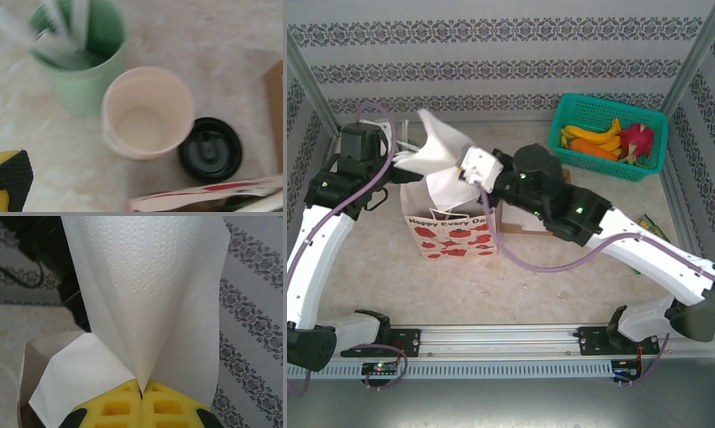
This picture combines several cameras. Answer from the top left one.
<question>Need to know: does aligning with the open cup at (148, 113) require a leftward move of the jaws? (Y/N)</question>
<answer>Y</answer>
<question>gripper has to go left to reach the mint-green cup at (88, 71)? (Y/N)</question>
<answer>Y</answer>
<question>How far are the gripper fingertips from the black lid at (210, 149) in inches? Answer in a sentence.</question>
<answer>Distance from the claw tips to the black lid at (210, 149) is estimated at 12.5 inches.</answer>
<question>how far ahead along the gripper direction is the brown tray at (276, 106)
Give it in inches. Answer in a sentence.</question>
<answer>Along the tool axis, the brown tray at (276, 106) sits beyond the tool tip by 11.7 inches.</answer>
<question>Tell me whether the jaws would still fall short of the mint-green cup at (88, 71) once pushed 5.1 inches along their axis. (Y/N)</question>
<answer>Y</answer>
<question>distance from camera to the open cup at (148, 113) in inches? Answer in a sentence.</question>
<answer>In this image, the depth of the open cup at (148, 113) is roughly 14.8 inches.</answer>
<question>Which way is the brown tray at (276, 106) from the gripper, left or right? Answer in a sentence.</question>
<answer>From the hand's current position, the brown tray at (276, 106) is to the right.</answer>
